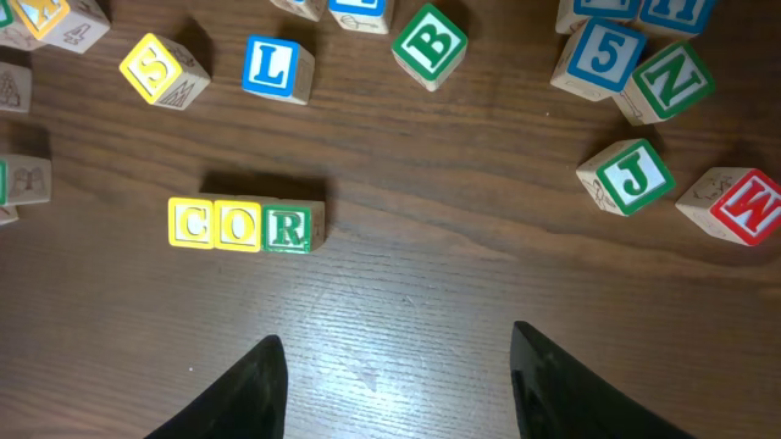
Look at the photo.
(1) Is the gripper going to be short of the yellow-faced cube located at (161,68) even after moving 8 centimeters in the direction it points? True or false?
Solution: true
